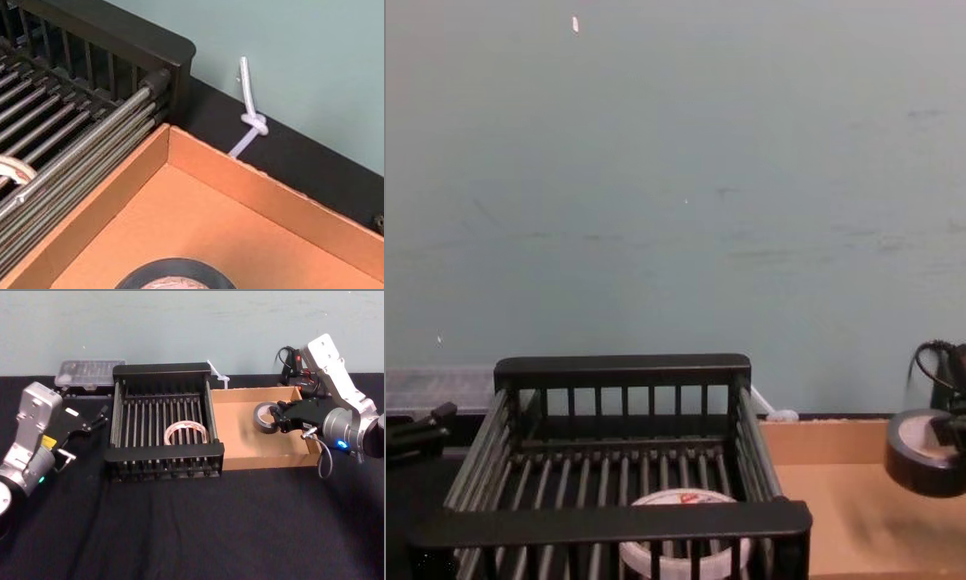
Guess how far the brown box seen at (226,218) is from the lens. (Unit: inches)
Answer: approx. 12.2 inches
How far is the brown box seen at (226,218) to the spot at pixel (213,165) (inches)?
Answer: approx. 1.6 inches
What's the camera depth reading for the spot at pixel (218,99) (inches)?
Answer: approx. 15.8 inches
